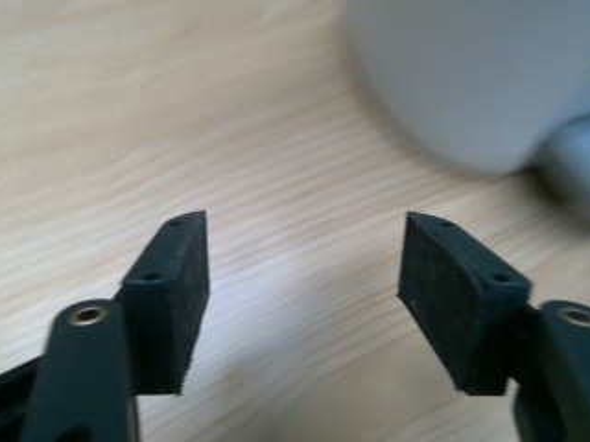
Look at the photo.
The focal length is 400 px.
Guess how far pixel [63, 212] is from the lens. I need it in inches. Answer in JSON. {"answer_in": 7.7}
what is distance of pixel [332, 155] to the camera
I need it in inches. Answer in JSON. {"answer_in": 9.7}
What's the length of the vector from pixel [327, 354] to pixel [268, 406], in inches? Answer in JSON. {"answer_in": 1.4}
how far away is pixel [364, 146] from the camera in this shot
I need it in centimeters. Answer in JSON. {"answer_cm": 25.4}
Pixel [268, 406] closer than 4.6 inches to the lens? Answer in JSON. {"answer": false}
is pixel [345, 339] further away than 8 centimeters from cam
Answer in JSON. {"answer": true}
